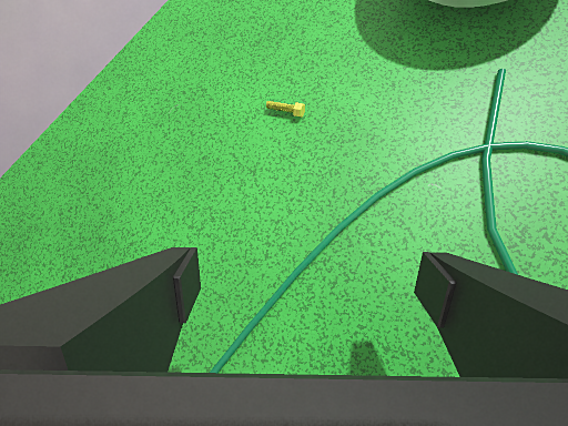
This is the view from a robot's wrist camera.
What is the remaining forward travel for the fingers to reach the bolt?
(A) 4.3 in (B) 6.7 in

A

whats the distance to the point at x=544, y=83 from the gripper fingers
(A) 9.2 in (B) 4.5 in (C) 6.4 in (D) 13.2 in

C

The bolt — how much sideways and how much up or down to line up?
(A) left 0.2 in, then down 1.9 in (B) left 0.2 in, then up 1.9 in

B

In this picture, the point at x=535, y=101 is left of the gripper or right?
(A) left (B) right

B

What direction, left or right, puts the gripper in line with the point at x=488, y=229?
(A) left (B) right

B

